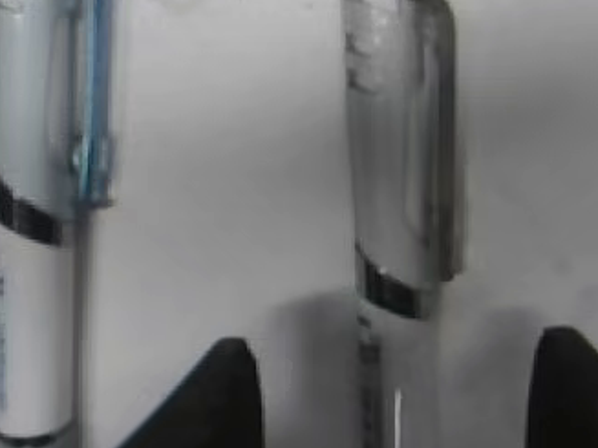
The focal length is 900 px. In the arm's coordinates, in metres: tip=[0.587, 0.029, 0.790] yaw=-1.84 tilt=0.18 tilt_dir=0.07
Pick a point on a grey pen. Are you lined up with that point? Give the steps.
Grey pen: at (403, 180)
Going straight down, the gripper lands at: (398, 374)
Error right in the image ≈ 0.000 m
Error up in the image ≈ 0.029 m
Image right, in the arm's axes = (cos(yaw), sin(yaw)) = (cos(-1.84), sin(-1.84)) = (-0.266, -0.964)
Image up, in the arm's axes = (-sin(yaw), cos(yaw)) = (0.964, -0.266)
Move = error right × image right + error up × image up = 0.000 × (-0.266, -0.964) + 0.029 × (0.964, -0.266) = (0.028, -0.008) m
New position = tip + move = (0.587, 0.029) + (0.028, -0.008) = (0.615, 0.021) m
Length of the move = √(0.028² + (-0.008)²) = 0.029 m
Lined up (within 0.02 m)? 0.029 ≥ 0.02, so no
